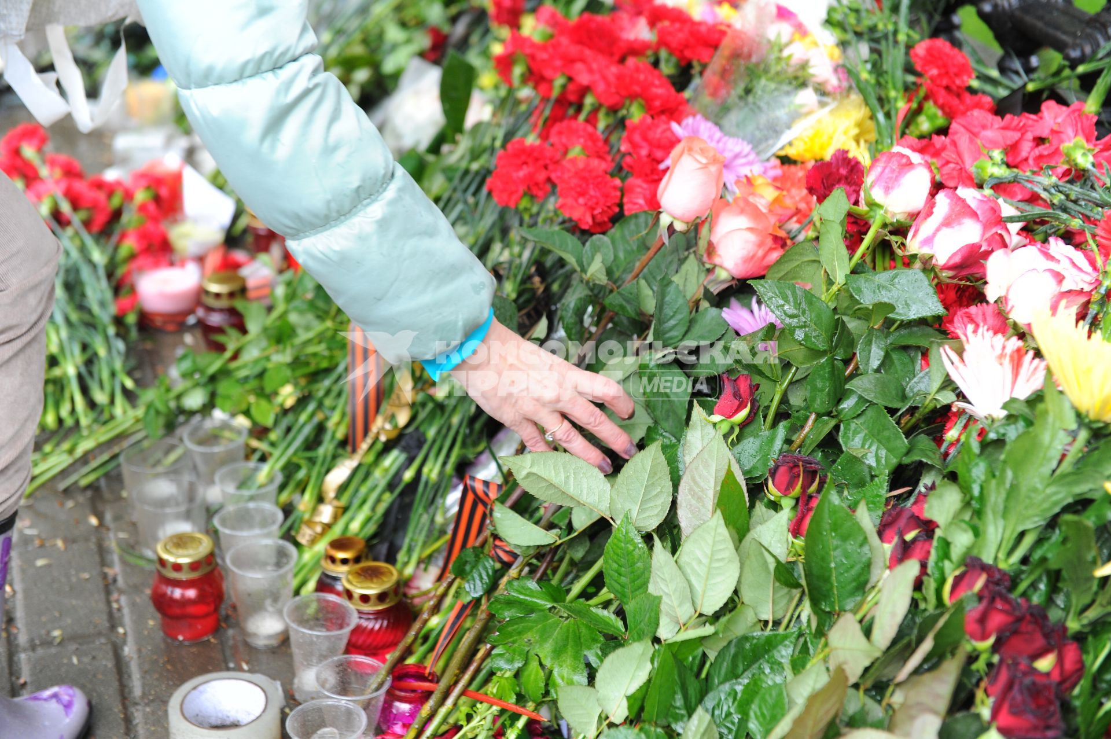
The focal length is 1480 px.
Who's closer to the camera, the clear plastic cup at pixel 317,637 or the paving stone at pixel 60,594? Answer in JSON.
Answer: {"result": "clear plastic cup"}
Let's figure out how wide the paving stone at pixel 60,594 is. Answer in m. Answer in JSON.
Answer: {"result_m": 0.10}
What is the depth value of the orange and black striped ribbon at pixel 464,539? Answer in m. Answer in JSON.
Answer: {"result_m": 1.24}
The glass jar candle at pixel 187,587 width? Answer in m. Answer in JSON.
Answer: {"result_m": 0.06}
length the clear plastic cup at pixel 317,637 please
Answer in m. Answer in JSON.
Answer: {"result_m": 0.09}
